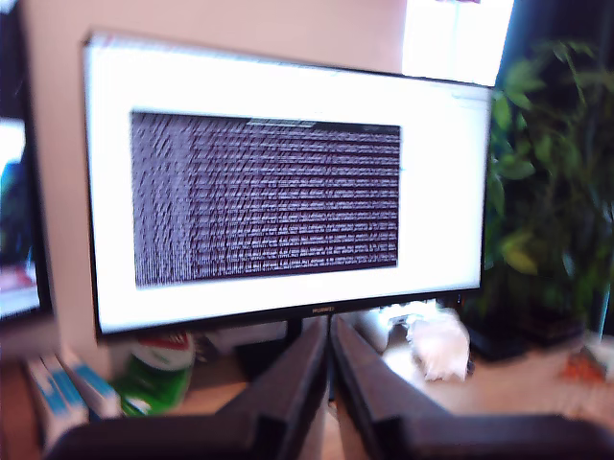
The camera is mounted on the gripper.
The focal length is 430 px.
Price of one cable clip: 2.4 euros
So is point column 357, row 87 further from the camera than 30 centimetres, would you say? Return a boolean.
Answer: true
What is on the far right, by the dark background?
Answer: It is a leafy green plant.
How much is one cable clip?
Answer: One cable clip costs 2.4 euros.
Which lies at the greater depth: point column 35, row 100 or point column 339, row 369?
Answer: Between point column 35, row 100 and point column 339, row 369, the greater distance from the camera belongs to point column 35, row 100.
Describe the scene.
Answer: A large screen showing a dark window on a white background stands on a wooden desk, with part of another screen at the left edge. A green bottle-like object and a few other items sit around it, and there is a leafy plant on the right. The gripper's dark fingers reach in from the bottom.
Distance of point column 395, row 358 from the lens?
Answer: Point column 395, row 358 is at a depth of 69.1 centimetres.
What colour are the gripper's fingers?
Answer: The gripper's fingers are black.
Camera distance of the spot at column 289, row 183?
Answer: In camera coordinates, the spot at column 289, row 183 has a depth of 54.5 centimetres.
